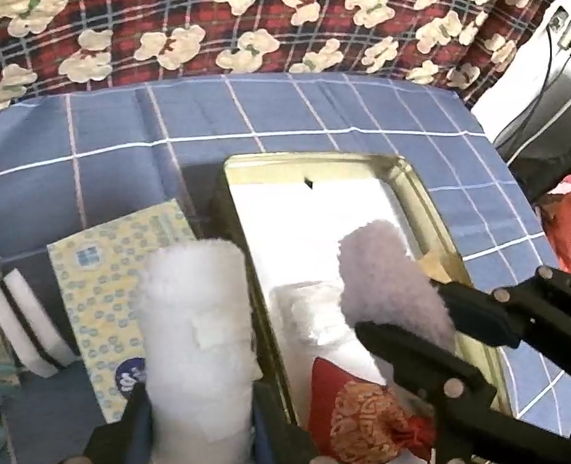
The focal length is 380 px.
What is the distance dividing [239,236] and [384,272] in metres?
0.14

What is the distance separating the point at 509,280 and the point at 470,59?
1.280 ft

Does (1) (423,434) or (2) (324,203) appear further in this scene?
(2) (324,203)

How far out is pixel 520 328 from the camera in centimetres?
12.2

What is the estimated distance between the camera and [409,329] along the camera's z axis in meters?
0.13

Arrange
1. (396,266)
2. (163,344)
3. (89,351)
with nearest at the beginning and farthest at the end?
(163,344)
(396,266)
(89,351)

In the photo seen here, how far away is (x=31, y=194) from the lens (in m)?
0.27

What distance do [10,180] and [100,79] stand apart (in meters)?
0.16

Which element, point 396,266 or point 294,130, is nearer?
point 396,266

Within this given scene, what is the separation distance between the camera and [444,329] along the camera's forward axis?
0.13 meters

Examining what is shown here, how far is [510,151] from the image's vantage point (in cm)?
71.9

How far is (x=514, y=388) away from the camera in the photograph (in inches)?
13.06

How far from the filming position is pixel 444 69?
0.58m

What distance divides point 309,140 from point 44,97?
0.29 m

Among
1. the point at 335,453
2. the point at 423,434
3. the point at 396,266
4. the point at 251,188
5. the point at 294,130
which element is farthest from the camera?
the point at 294,130

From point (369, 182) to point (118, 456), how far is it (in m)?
0.35

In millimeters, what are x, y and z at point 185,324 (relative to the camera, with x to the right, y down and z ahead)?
(-27, 25, 97)

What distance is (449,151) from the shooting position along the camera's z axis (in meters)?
0.50

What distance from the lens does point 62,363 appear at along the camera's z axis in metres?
0.20

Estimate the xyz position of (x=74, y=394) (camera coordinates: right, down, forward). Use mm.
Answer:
(-138, 106, 203)

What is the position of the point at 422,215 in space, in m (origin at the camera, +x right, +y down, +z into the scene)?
(0.136, -0.020, 0.358)

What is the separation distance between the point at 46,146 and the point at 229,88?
21.4 cm
